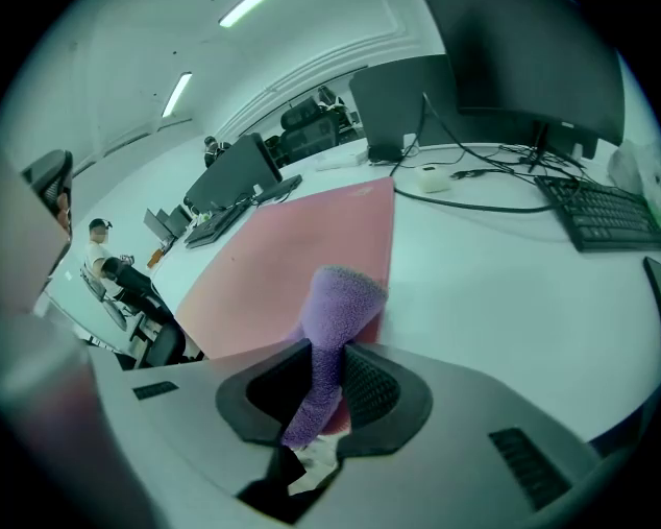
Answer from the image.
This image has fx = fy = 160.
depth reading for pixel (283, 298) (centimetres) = 19.0
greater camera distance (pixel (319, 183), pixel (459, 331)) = pixel (319, 183)
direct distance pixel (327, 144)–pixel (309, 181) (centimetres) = 74.2
